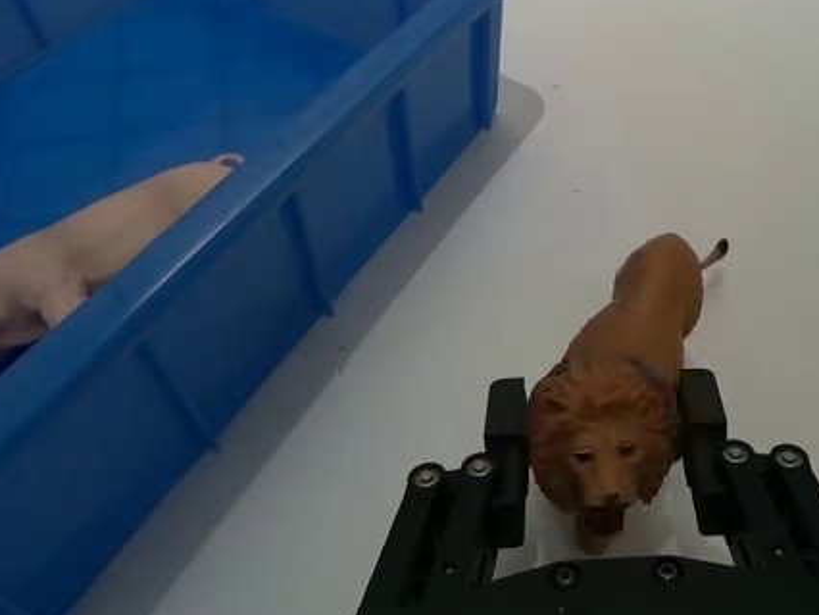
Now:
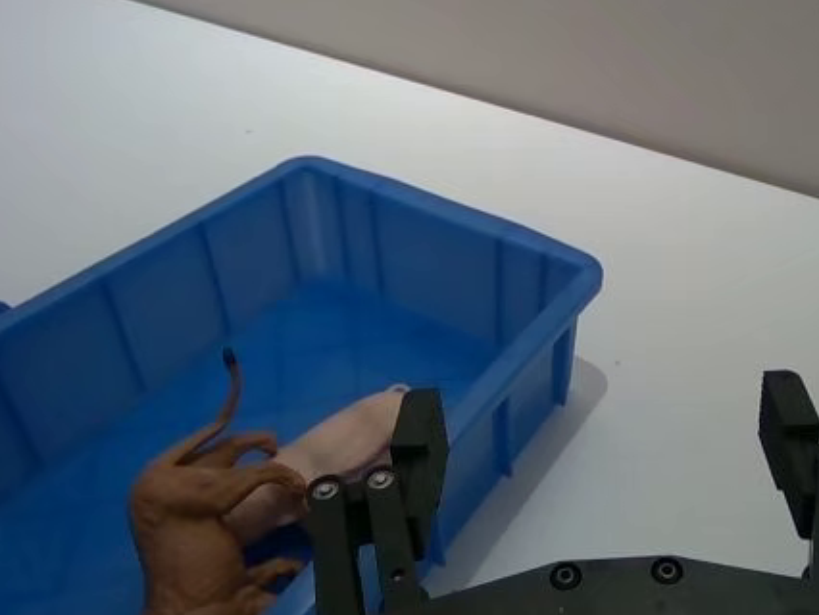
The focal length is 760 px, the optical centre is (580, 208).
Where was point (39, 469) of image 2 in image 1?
out of view
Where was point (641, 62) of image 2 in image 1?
out of view
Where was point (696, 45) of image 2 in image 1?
out of view
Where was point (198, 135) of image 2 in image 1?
out of view
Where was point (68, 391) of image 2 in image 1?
out of view
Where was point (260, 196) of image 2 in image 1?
out of view
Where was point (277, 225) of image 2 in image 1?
out of view
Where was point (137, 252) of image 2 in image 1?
out of view
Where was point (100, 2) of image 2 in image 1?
out of view
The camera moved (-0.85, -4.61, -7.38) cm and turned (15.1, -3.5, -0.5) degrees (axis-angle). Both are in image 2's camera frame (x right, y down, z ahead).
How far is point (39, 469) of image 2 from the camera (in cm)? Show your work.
Same point in image 1: out of view, so can't triangulate
Depth ≈ 29.5 cm
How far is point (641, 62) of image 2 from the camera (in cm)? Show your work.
Same point in image 1: out of view, so can't triangulate
Depth ≈ 55.2 cm
